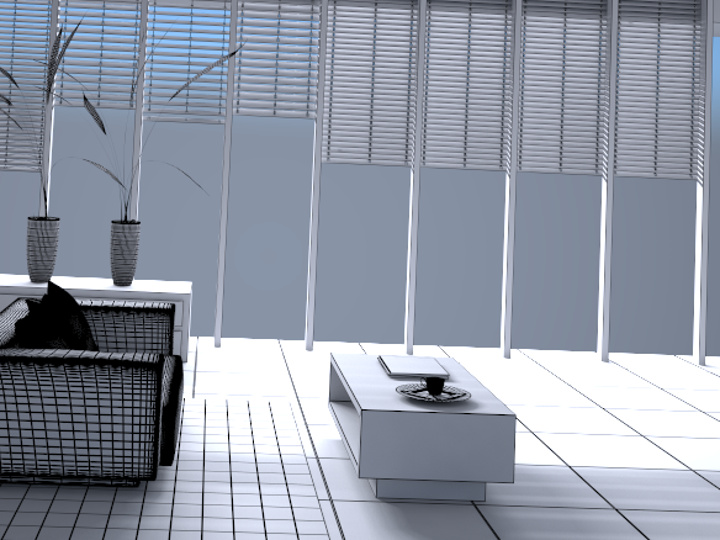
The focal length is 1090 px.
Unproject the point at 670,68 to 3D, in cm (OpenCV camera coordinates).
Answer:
(233, -152, 825)

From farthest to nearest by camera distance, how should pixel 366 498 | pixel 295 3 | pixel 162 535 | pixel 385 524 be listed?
pixel 295 3 > pixel 366 498 > pixel 385 524 > pixel 162 535

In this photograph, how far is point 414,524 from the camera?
4.56 metres

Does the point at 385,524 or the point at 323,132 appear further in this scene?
the point at 323,132

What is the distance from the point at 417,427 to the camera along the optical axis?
4729mm

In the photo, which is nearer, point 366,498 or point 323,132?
point 366,498

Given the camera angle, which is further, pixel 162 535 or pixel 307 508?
pixel 307 508

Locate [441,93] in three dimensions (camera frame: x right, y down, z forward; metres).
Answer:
(0.61, -1.31, 8.04)

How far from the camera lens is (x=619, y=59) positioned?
8188 mm

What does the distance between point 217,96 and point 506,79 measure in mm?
2156

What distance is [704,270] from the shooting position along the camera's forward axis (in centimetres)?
832

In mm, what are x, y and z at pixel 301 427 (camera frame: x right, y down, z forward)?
(-312, 803, 5890)

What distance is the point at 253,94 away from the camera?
7860 mm

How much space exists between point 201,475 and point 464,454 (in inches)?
45.2

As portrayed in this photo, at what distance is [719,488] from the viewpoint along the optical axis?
5346mm

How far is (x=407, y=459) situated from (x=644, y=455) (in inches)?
64.4

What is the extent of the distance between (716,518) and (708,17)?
4433mm

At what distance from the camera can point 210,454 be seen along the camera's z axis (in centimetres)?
528

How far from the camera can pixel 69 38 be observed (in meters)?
7.09

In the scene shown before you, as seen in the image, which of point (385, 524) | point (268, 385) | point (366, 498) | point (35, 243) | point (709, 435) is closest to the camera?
point (385, 524)

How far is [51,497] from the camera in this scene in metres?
4.53

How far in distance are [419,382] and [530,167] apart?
332 cm

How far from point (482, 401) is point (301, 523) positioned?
39.9 inches
